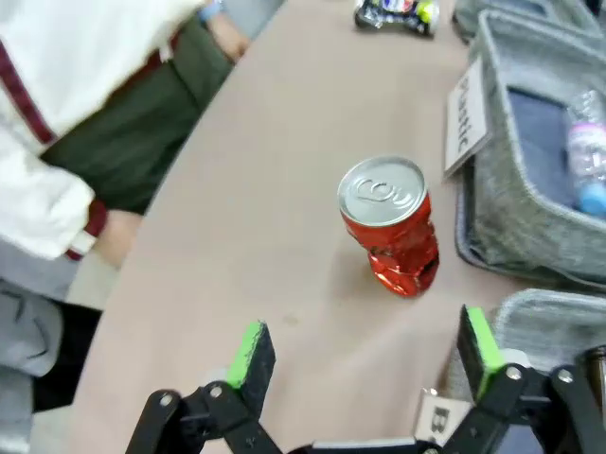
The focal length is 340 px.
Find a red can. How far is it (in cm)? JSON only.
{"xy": [392, 228], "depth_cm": 17.5}
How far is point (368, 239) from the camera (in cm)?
18.8
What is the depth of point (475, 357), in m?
0.106
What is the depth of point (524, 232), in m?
0.206
